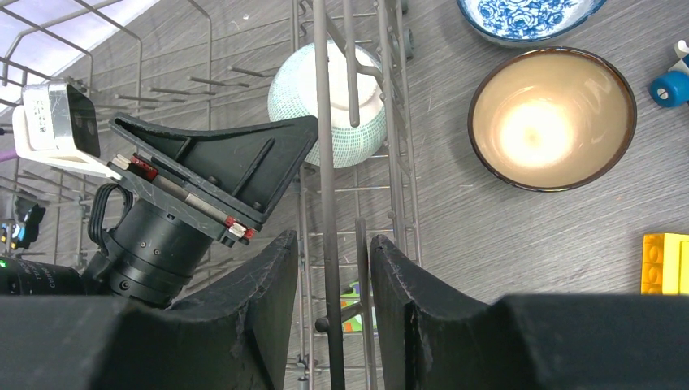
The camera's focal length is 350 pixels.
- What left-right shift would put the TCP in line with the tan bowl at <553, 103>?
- right by 18.4 centimetres
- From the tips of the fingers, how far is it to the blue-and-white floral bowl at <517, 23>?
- approximately 29.9 centimetres
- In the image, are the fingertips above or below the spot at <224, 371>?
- above
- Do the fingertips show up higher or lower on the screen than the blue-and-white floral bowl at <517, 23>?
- lower
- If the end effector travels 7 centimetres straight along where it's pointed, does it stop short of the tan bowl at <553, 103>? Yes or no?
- yes
